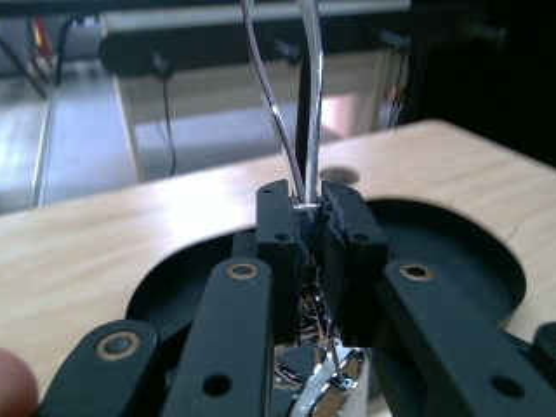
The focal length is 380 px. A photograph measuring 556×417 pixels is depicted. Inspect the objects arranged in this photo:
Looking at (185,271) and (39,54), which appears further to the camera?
(39,54)

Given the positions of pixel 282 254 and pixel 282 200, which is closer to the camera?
pixel 282 254

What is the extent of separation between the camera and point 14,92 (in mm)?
2779

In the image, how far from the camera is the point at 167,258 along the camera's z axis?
0.281 metres

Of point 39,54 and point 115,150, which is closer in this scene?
point 115,150

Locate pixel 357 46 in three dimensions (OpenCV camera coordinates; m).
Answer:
(0.050, -0.102, 0.238)

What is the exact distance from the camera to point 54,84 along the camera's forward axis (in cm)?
293.6

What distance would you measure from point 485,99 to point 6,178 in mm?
2026

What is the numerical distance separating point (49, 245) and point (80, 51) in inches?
129.71

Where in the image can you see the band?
[313, 105]

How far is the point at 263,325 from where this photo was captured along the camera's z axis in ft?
0.197

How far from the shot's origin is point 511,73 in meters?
1.139

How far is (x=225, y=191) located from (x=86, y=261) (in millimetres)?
161

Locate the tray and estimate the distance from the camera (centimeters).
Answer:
(457, 244), 34.3 centimeters

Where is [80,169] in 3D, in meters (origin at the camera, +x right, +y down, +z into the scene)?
(-0.960, -0.190, 1.804)

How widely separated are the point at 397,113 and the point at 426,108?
6.26 inches

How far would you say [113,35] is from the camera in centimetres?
18.4

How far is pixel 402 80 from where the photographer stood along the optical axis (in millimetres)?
1675

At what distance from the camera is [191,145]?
1.964 meters
